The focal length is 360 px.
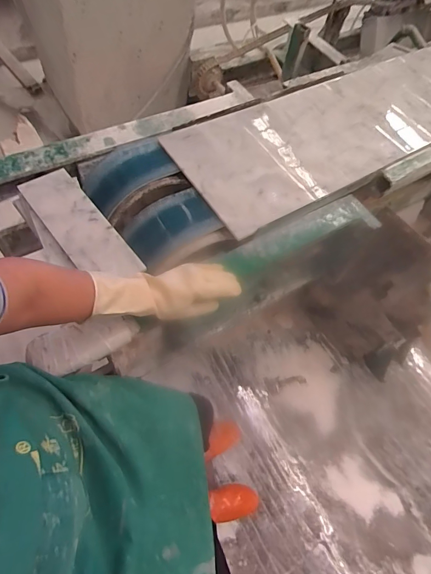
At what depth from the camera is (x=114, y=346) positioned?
0.57 m

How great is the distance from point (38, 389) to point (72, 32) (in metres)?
1.39

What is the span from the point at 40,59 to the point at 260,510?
7.663 feet

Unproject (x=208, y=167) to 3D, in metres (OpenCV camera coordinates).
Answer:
(-0.014, -0.249, 0.749)

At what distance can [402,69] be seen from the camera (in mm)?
999

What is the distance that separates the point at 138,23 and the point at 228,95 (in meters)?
0.76

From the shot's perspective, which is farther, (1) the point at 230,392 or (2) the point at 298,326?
(2) the point at 298,326

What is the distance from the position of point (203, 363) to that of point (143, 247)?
73.1 cm

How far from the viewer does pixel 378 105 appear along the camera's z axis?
2.975 feet

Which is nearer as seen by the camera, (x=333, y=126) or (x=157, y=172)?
(x=157, y=172)

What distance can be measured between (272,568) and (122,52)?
187.2cm

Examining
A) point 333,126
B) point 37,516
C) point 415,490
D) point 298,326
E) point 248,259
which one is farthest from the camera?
point 298,326

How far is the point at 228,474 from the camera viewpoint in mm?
1206

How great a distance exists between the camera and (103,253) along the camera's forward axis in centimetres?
66.2

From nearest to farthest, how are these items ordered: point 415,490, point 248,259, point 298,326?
point 248,259 < point 415,490 < point 298,326

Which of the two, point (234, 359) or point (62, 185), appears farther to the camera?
point (234, 359)

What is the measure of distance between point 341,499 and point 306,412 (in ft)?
0.92

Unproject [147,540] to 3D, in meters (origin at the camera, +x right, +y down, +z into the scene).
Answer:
(-0.103, 0.385, 0.546)

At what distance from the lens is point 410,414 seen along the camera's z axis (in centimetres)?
134.4

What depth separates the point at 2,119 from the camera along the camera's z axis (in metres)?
1.76

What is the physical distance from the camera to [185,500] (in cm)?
62.4

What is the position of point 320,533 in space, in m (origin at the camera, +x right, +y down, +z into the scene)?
(0.317, 0.744, 1.084)

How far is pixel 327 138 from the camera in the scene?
836mm
